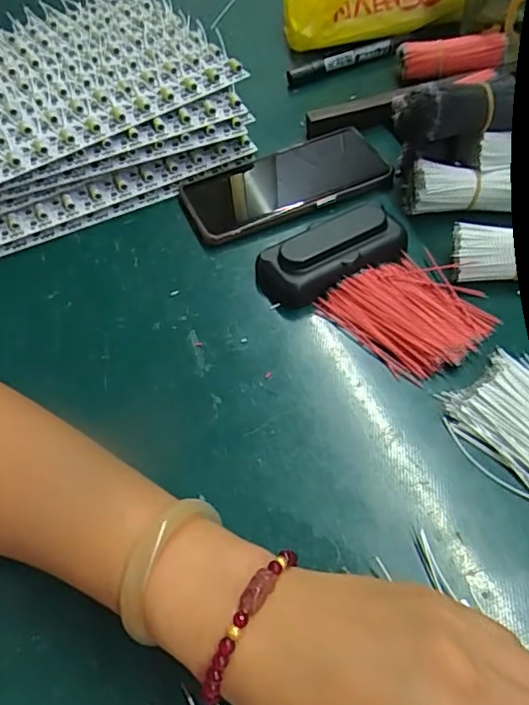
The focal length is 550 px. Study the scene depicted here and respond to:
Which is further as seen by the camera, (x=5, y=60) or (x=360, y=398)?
(x=5, y=60)

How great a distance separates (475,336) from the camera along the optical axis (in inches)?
13.72

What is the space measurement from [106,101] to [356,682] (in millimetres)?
459

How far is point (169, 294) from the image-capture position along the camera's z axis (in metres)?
0.400

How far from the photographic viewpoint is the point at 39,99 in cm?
47.5

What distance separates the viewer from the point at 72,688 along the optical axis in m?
0.259

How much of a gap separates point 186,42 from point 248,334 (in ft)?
1.019

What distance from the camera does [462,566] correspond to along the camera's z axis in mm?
277

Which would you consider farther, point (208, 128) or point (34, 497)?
point (208, 128)

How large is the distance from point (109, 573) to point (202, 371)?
15.8cm

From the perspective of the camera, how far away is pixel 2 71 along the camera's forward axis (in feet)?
1.671

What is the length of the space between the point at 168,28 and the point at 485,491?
1.656ft

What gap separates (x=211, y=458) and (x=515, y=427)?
0.569ft

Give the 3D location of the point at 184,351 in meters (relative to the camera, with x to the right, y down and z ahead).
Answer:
(-0.054, -0.001, 0.369)

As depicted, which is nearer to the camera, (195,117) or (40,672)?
(40,672)

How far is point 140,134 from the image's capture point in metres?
0.449

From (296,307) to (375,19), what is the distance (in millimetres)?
346

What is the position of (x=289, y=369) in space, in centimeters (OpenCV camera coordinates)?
(1.6, 1.1, 35.4)

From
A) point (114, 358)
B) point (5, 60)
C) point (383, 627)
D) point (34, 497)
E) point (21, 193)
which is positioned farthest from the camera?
point (5, 60)

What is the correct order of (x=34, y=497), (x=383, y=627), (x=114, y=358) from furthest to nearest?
(x=114, y=358) > (x=34, y=497) > (x=383, y=627)

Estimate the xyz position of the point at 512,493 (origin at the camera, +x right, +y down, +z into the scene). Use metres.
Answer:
(0.132, 0.075, 0.294)

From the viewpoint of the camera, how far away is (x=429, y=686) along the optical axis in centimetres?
17.5

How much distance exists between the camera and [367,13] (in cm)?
55.4
